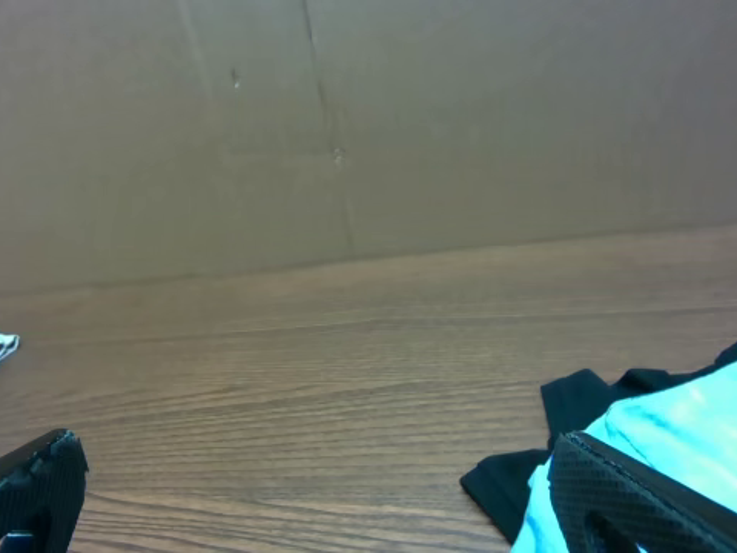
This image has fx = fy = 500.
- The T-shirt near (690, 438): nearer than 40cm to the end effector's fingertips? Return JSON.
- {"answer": true}
